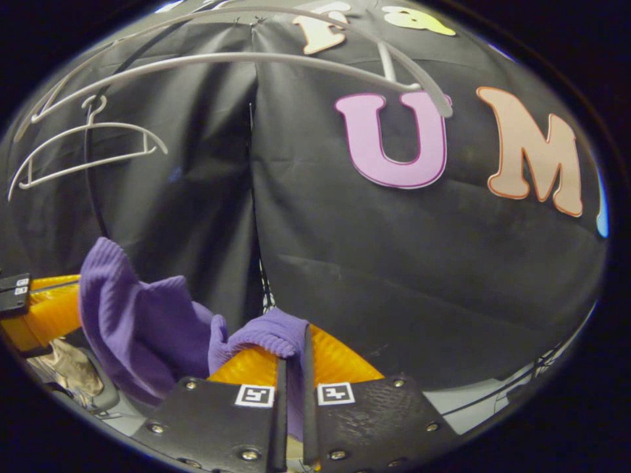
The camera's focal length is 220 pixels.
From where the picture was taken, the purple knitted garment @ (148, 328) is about 9.1cm away.
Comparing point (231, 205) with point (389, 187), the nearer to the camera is point (389, 187).
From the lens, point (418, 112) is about 36.4cm away.
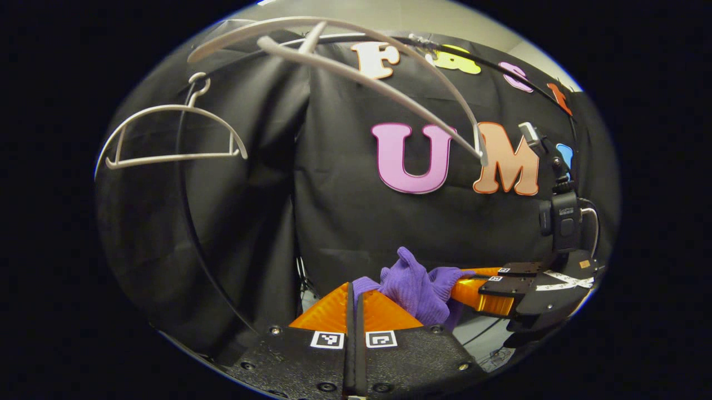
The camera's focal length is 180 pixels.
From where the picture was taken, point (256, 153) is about 50.0cm away.
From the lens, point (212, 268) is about 36.5cm away.
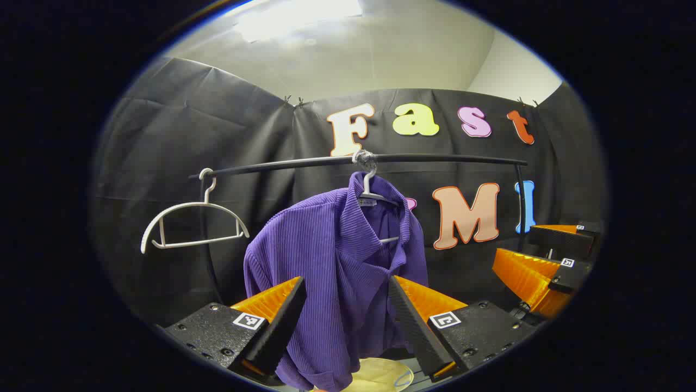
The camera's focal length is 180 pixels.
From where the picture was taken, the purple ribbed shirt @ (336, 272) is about 19.5cm away.
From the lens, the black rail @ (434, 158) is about 29.8cm away.
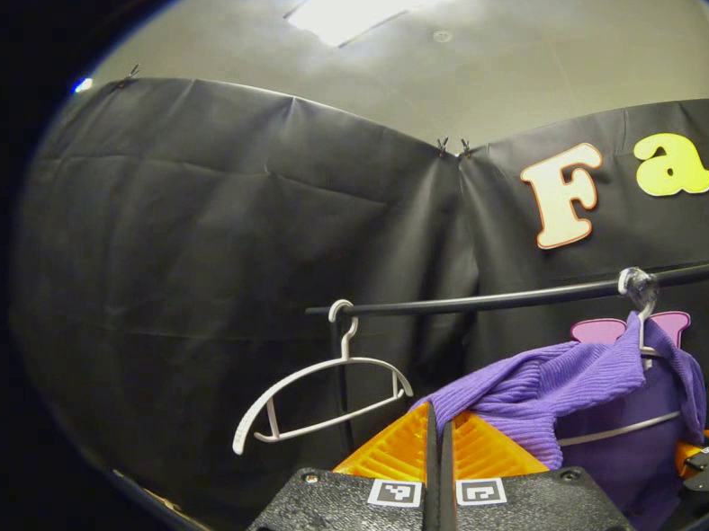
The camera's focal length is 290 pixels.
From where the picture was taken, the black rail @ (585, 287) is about 20.4cm away.
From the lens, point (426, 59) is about 152.3cm away.
